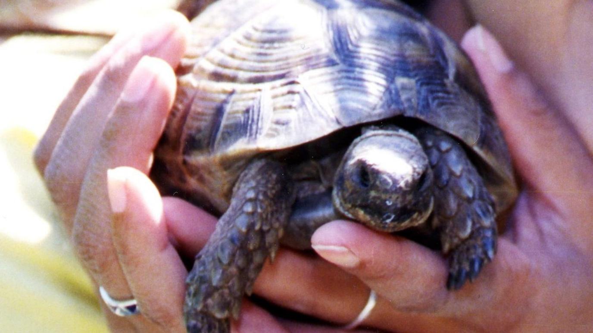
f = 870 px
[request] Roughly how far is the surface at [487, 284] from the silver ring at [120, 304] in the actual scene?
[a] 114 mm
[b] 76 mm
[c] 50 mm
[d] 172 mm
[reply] a
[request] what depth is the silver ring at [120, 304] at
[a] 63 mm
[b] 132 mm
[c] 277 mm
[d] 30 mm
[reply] c
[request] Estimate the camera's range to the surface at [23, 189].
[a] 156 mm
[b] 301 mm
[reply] b
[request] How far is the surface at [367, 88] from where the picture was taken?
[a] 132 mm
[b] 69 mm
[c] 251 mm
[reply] c
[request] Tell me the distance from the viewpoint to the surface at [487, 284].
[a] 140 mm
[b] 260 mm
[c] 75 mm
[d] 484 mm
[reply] b
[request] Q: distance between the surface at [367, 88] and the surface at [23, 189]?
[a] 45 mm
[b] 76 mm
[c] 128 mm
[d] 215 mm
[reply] c
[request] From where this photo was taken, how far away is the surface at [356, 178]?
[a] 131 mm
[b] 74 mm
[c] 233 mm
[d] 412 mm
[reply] c
